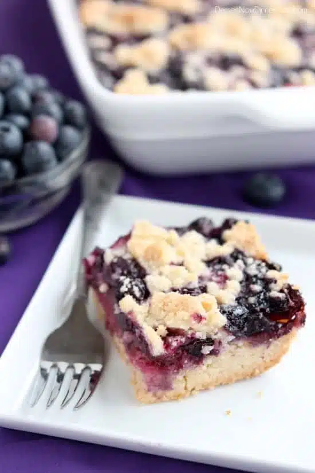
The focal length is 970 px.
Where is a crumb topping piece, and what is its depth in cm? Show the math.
Location: (176, 312)
Opposite edges: (120, 308), (224, 317)
Size in pixels = √((224 - 120)² + (317 - 308)²) = 104 px
Physical size ≈ 3.7 cm
Distance from the camera = focal length · physical size / size in pixels = 970 · 3.7 / 104 = 34.5 cm
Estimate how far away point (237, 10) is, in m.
0.496
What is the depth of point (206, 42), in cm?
46.2
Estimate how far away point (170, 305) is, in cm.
34.3
